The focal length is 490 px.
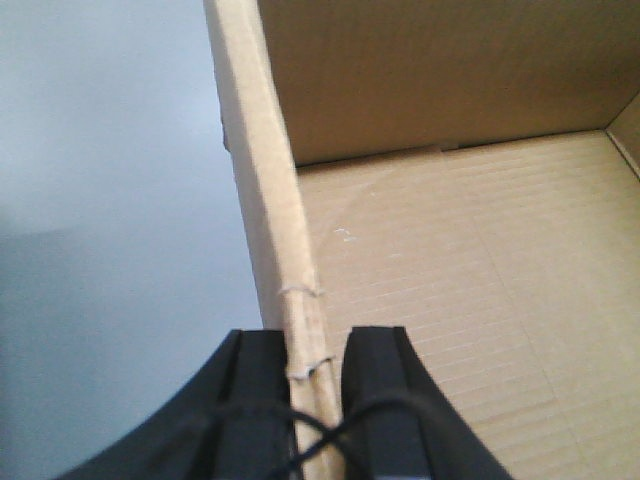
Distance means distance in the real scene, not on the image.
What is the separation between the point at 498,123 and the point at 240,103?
0.280 meters

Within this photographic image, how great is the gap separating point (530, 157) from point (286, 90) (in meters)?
0.205

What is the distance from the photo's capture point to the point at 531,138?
385 millimetres

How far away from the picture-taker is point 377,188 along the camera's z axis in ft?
1.140

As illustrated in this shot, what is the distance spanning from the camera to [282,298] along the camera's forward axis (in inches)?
4.05

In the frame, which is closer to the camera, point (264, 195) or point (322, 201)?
point (264, 195)

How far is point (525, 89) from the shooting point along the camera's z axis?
0.328 m

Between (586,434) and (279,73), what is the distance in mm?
265

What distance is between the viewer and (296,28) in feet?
0.800

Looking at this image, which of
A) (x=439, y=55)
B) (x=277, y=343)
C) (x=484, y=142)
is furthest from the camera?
(x=484, y=142)

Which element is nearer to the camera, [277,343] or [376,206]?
[277,343]

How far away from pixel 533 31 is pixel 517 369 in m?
0.196

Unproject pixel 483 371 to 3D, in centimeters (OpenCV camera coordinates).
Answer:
(10.3, 9.0, 29.4)

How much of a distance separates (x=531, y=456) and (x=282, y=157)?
0.252 metres

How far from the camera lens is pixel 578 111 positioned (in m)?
0.367

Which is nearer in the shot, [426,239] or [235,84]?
[235,84]

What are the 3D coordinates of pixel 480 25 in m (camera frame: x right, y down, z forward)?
(0.092, -0.104, 0.267)

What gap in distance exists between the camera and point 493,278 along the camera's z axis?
32.3cm

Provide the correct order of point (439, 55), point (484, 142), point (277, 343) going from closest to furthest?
point (277, 343) → point (439, 55) → point (484, 142)

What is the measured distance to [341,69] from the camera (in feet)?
0.904

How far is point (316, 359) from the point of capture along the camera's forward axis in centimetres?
9.6

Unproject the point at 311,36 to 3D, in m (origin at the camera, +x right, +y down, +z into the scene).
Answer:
(0.001, -0.092, 0.250)
